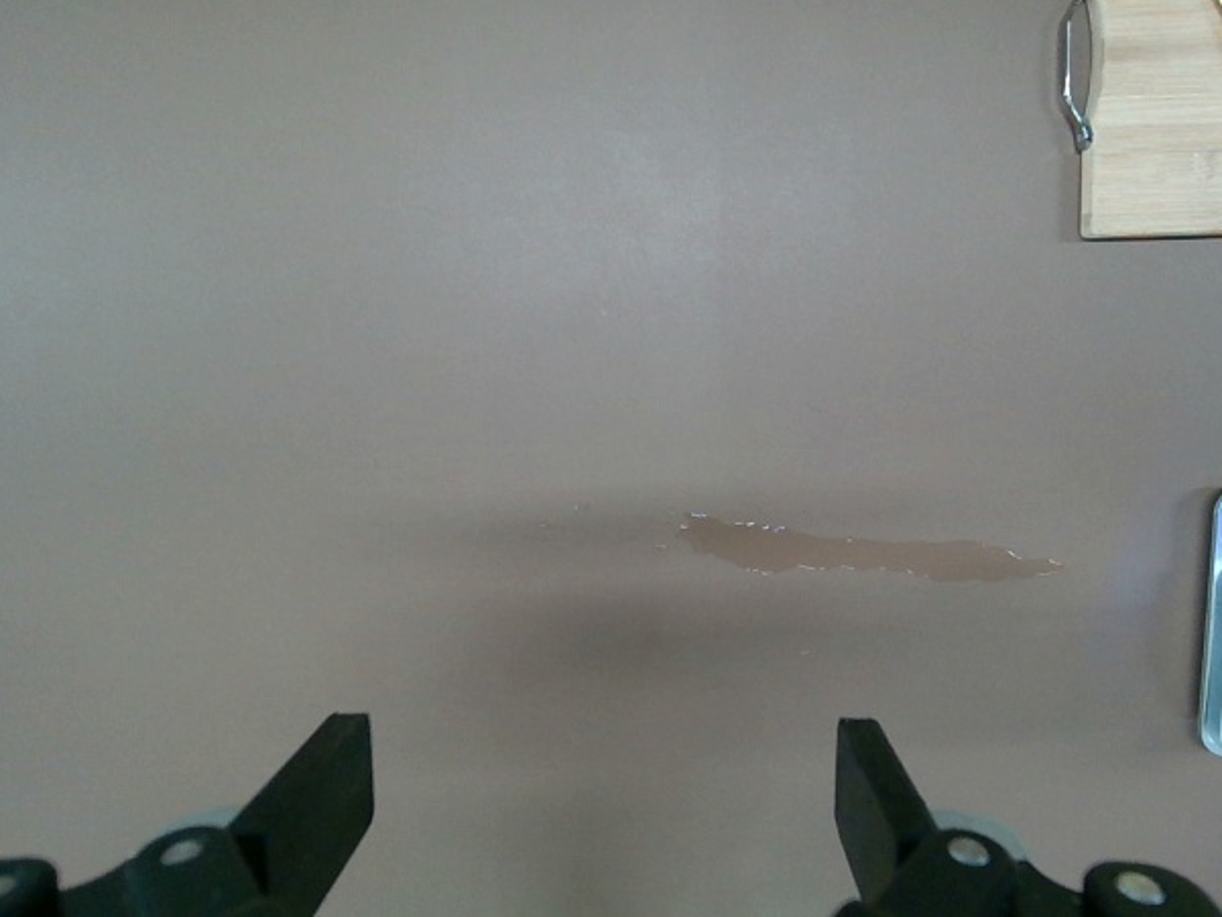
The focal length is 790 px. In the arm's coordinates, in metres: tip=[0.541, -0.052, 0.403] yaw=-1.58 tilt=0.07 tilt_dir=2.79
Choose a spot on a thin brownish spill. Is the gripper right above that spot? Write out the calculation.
Thin brownish spill: at (765, 549)
Going straight down, the gripper lands at: (656, 436)
Gap right in the picture ~ 0.080 m
Gap up in the picture ~ -0.085 m
Picture right, in the arm's axes = (cos(yaw), sin(yaw)) = (cos(-1.58), sin(-1.58)) = (-0.009, -1.000)
Picture up, in the arm's axes = (-sin(yaw), cos(yaw)) = (1.000, -0.009)
Move = gap right * picture right + gap up * picture up = 0.080 * (-0.009, -1.000) + (-0.085) * (1.000, -0.009) = (-0.086, -0.079) m
New position = tip + move = (0.541, -0.052) + (-0.086, -0.079) = (0.455, -0.131) m
Distance to move = sqrt((-0.086)**2 + (-0.079)**2) = 0.117 m
Lined up (within 0.02 m)? 0.117 >= 0.02, so no
